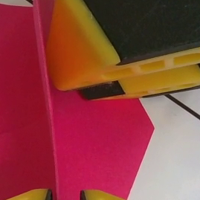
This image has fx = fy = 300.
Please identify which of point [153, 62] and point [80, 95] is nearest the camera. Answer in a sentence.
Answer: From the camera's viewpoint, the closer of point [153, 62] and point [80, 95] is point [153, 62].
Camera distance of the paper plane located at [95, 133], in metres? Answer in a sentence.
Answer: The z-distance from the camera to the paper plane located at [95, 133] is 0.147 m.
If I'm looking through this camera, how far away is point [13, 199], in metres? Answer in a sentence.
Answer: From where the picture was taken, point [13, 199] is about 0.080 m away.
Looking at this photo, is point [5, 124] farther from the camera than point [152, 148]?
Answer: no
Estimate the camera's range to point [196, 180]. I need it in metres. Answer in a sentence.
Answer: The distance from the camera to point [196, 180] is 0.156 m.
